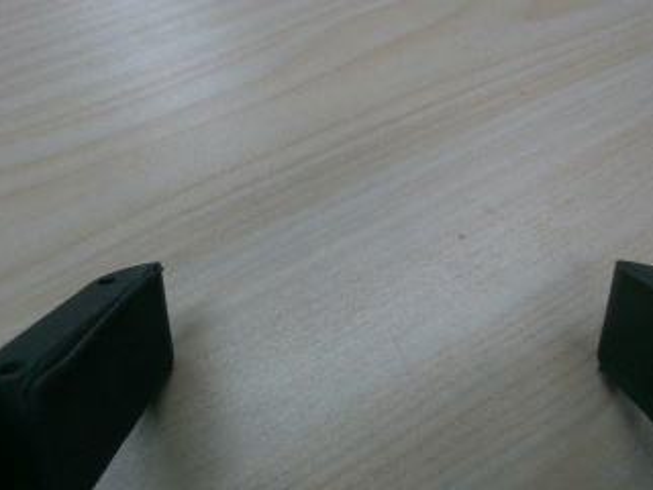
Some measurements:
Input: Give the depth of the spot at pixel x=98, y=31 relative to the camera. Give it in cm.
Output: 14.6 cm
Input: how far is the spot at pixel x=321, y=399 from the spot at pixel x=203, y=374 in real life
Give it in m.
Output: 0.026 m
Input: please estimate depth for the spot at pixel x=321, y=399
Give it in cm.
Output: 9.4 cm
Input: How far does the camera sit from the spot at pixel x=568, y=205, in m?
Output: 0.112 m
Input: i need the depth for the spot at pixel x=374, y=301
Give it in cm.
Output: 10.3 cm
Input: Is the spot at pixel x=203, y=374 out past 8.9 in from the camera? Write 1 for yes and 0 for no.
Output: 0
